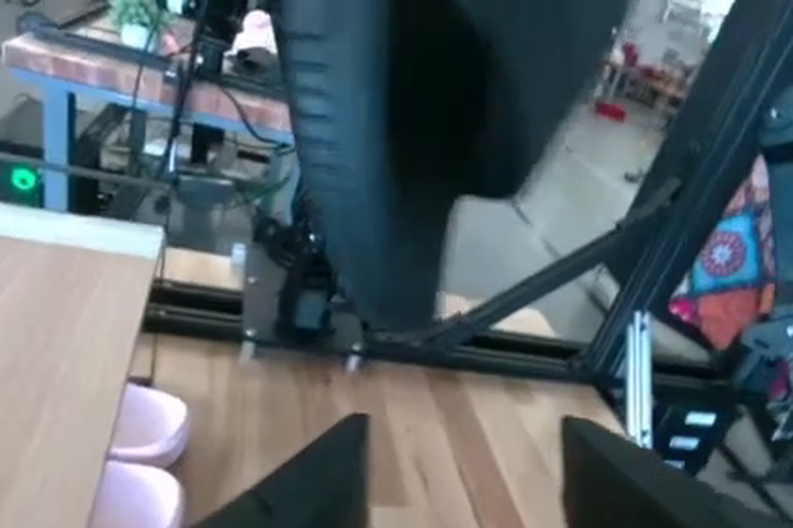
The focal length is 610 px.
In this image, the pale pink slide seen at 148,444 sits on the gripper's left.
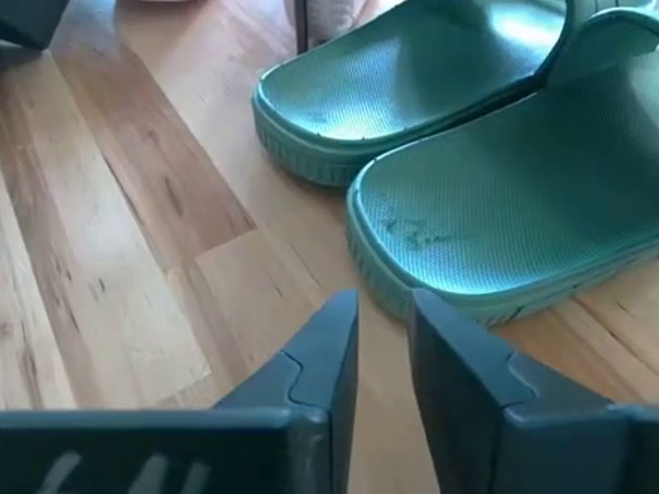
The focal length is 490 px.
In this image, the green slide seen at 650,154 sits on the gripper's right.
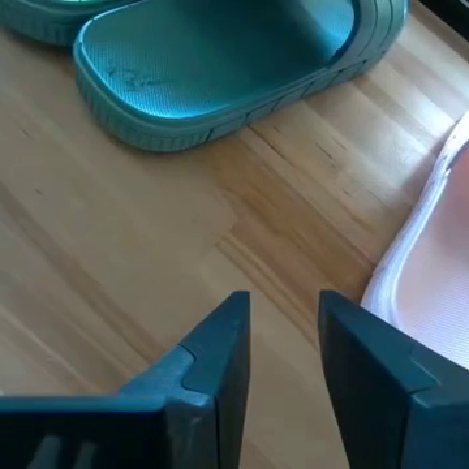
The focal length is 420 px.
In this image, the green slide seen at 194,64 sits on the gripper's left.
